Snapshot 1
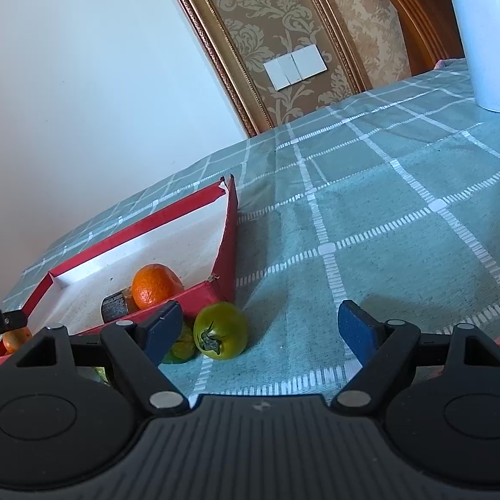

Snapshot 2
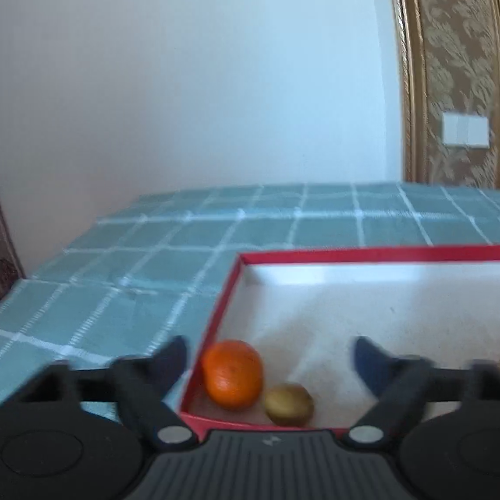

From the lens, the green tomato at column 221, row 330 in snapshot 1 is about 17 cm away.
